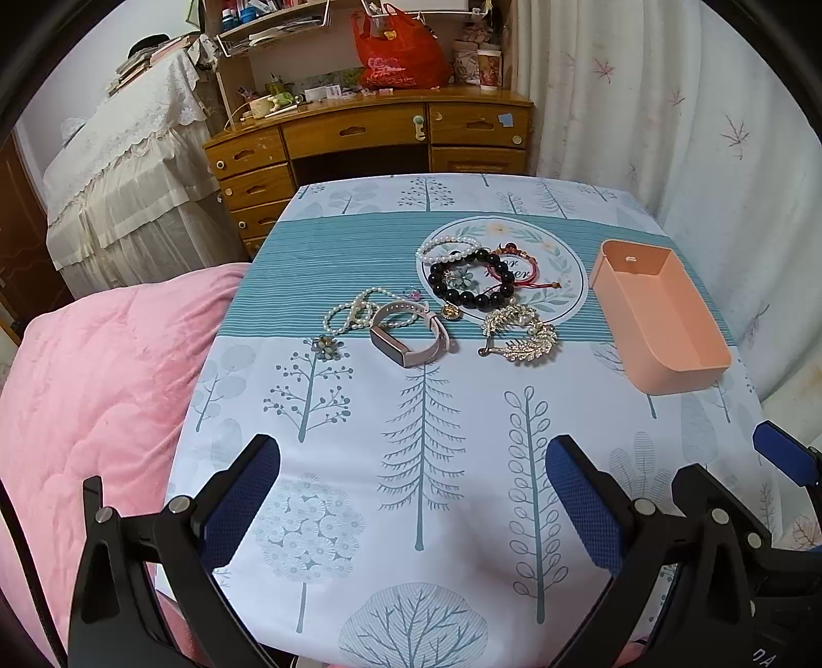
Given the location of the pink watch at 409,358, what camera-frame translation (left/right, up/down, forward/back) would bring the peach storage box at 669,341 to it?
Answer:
left by 287 mm, then down by 15 mm, then forward by 2 mm
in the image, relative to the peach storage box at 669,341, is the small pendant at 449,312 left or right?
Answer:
left
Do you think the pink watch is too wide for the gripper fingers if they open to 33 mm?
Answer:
yep
